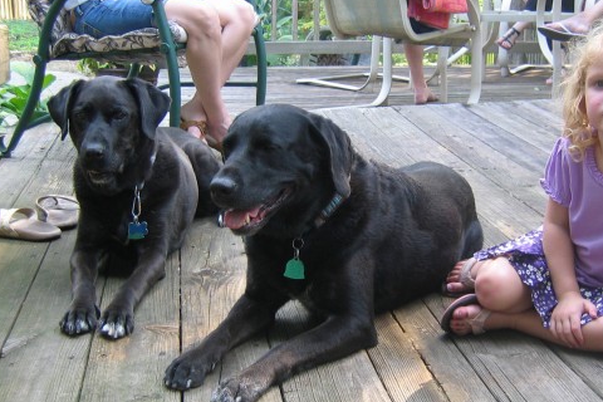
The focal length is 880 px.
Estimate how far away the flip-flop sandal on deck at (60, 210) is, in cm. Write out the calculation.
Endpoints: (36, 206), (79, 206)
True span ~ 19.4 cm
Span in pixels = 79 - 36 = 43 px
Distance from the camera = focal length * true span / span in pixels = 880 * 19.4 / 43 = 397.0 cm
